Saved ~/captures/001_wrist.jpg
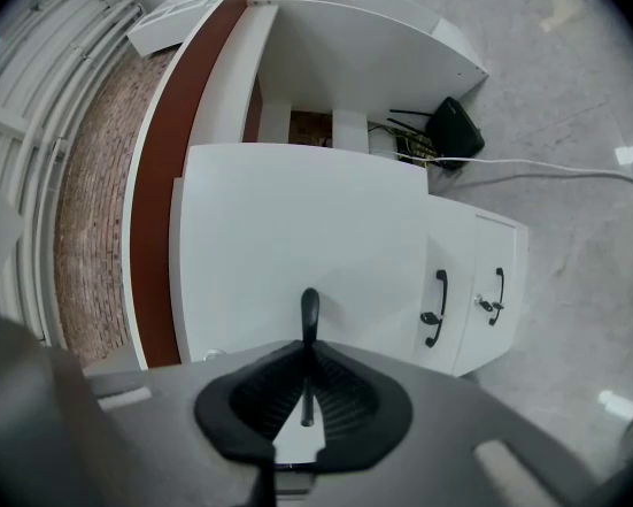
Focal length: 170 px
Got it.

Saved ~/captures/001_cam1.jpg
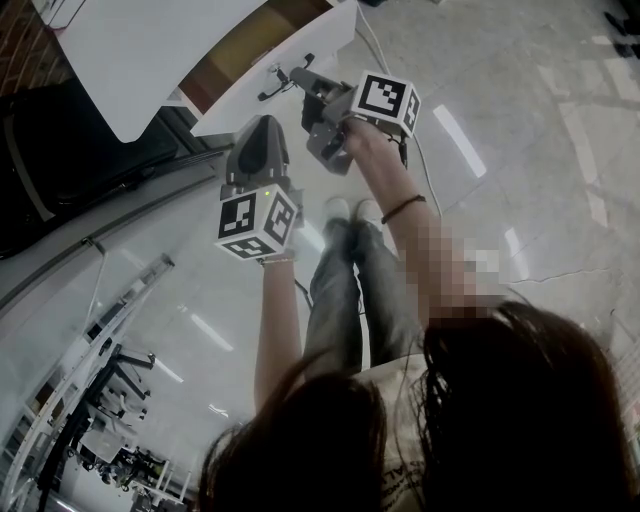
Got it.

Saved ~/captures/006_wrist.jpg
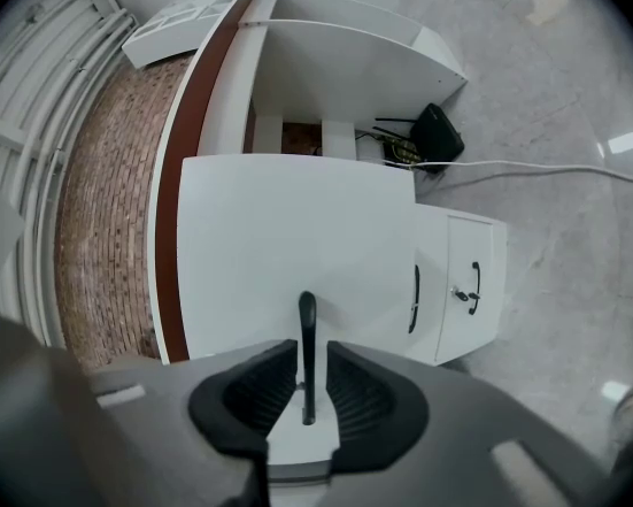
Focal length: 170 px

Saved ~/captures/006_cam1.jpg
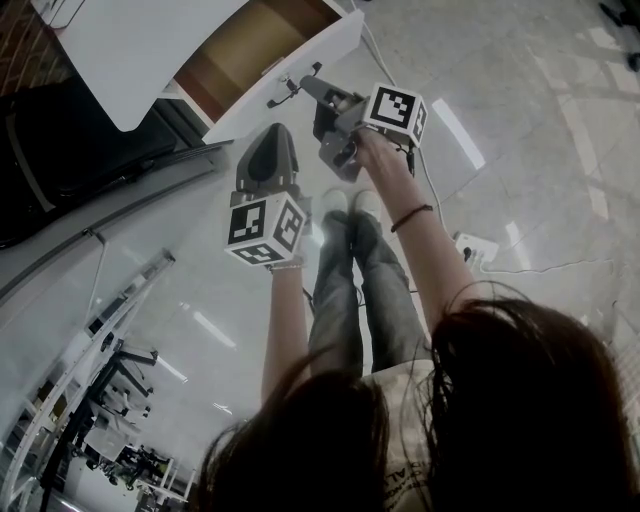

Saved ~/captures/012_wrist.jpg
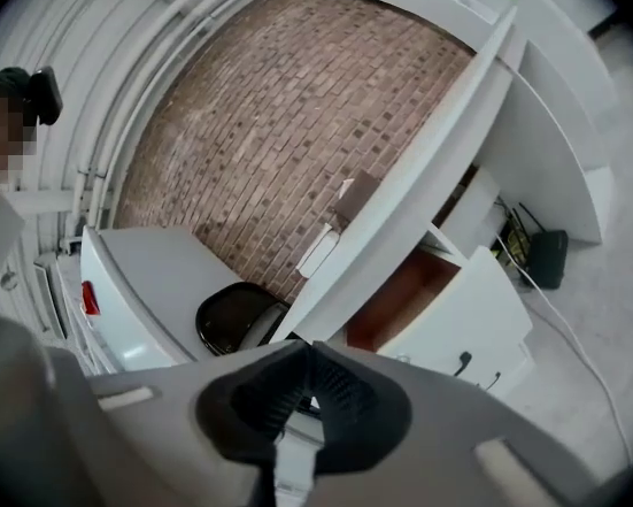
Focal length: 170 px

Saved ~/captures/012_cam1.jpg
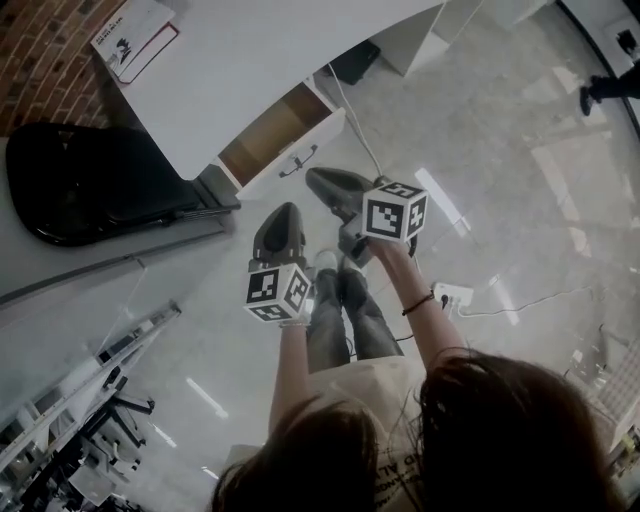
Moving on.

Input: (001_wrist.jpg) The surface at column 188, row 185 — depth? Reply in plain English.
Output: The camera is separated from the surface at column 188, row 185 by 96 mm.
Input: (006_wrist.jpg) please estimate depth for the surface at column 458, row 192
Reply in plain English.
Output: The surface at column 458, row 192 sits 499 mm from the camera.
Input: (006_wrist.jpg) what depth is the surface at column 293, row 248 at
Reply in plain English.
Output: From the lens, the surface at column 293, row 248 is about 108 mm away.
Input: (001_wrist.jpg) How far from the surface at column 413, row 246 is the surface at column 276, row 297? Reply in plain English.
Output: The surface at column 276, row 297 and the surface at column 413, row 246 are 99 mm apart.
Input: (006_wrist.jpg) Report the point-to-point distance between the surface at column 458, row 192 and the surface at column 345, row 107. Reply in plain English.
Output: The segment joining the surface at column 458, row 192 and the surface at column 345, row 107 has a length of 540 mm.
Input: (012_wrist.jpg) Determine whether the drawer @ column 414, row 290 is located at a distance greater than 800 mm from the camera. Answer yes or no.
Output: No.
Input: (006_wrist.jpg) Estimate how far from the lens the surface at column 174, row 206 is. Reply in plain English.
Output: The surface at column 174, row 206 is at a depth of 192 mm.
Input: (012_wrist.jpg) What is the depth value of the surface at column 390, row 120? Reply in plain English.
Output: The depth of the surface at column 390, row 120 is 712 mm.
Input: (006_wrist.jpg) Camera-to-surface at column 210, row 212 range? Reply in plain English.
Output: The surface at column 210, row 212 appears at a camera distance of 98 mm.
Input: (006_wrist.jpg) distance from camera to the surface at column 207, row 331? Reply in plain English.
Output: The surface at column 207, row 331 has a depth from the camera of 102 mm.
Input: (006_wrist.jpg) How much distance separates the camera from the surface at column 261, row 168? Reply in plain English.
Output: The surface at column 261, row 168 sits 102 mm from the camera.
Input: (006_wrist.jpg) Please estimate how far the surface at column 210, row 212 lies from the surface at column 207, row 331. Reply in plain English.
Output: The surface at column 207, row 331 lies at a distance from the surface at column 210, row 212 of about 81 mm.
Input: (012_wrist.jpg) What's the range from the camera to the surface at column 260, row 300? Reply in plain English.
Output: The surface at column 260, row 300 lies at roughly 736 mm from the camera.
